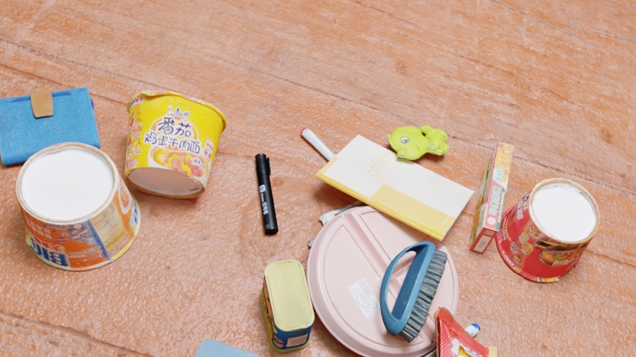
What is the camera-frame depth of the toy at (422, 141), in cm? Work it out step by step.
Edges: (388, 143), (448, 137)
Actual span parallel to the image plane ≈ 9.5 cm
Span in pixels = √((448 − 388)² + (143 − 137)²) = 60 px
Focal length ≈ 700 px
Distance = focal length × actual span ÷ span in pixels = 700 × 9.5 ÷ 60 = 110.8 cm
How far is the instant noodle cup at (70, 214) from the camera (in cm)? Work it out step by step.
Edges: (77, 142), (77, 270)
Actual span parallel to the image plane ≈ 16.9 cm
Span in pixels = 270 − 142 = 128 px
Distance = focal length × actual span ÷ span in pixels = 700 × 16.9 ÷ 128 = 92.4 cm
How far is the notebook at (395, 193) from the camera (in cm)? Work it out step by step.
Edges: (329, 158), (455, 220)
Actual span parallel to the image plane ≈ 20.9 cm
Span in pixels = √((455 − 329)² + (220 − 158)²) = 140 px
Distance = focal length × actual span ÷ span in pixels = 700 × 20.9 ÷ 140 = 104.5 cm
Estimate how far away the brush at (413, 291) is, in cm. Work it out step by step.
Edges: (426, 241), (392, 335)
Actual span parallel to the image plane ≈ 13.2 cm
Span in pixels = √((426 − 392)² + (335 − 241)²) = 100 px
Distance = focal length × actual span ÷ span in pixels = 700 × 13.2 ÷ 100 = 92.4 cm
